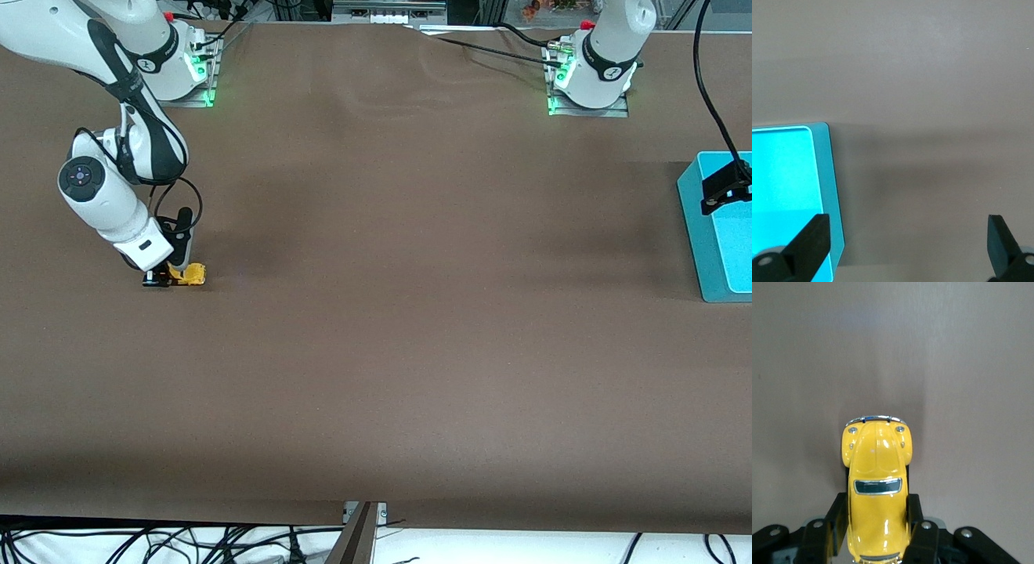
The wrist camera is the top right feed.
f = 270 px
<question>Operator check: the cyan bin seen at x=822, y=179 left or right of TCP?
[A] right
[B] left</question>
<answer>B</answer>
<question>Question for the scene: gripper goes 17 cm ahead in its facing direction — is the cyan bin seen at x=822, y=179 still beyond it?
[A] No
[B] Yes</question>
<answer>B</answer>
